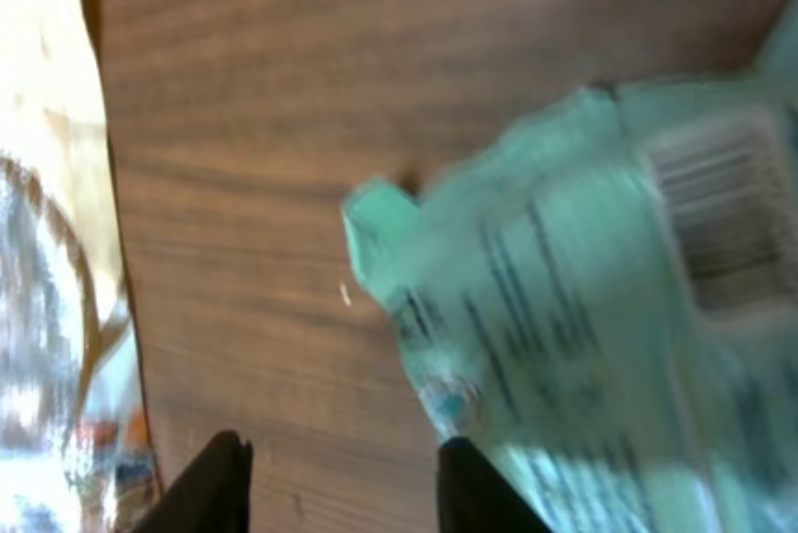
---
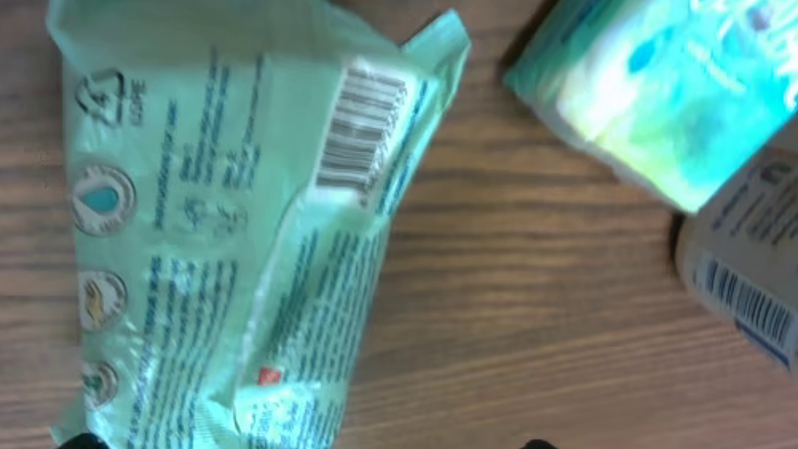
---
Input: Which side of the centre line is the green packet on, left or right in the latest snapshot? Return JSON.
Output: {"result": "left"}
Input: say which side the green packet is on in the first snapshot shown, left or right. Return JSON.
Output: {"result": "right"}
